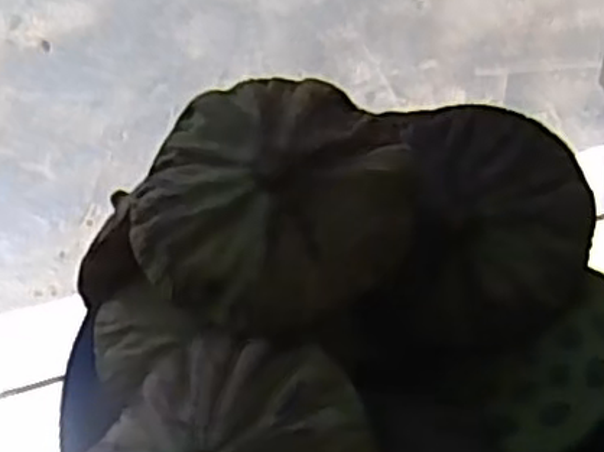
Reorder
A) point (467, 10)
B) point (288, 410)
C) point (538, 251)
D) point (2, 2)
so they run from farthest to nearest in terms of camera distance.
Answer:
point (2, 2)
point (467, 10)
point (538, 251)
point (288, 410)

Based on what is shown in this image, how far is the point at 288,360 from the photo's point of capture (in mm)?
377

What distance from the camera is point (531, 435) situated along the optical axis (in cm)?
40.5

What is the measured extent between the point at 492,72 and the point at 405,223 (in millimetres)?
635

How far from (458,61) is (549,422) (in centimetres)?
65.6

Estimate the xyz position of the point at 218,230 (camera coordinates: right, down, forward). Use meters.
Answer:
(-0.035, 0.002, 0.386)

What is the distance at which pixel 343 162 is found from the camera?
39.1 cm

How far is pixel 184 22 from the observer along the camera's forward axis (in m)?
1.12

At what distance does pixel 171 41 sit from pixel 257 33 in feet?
0.38

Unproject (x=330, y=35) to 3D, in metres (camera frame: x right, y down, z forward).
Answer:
(0.034, -0.224, 1.052)

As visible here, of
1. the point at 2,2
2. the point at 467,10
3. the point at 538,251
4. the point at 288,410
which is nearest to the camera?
the point at 288,410

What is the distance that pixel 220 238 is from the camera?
385 mm

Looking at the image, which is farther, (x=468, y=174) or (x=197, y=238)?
(x=468, y=174)

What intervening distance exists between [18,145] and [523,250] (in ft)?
2.63

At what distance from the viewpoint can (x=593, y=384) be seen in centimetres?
40.4

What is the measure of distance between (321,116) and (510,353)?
14.9 centimetres

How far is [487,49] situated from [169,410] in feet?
2.43

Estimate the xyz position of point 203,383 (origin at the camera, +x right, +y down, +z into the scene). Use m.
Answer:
(-0.040, 0.065, 0.379)

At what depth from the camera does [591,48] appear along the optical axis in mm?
986

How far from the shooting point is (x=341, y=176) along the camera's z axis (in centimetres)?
38.8

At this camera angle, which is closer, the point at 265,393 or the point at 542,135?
the point at 265,393

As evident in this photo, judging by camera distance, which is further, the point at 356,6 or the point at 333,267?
the point at 356,6

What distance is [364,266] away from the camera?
0.38m
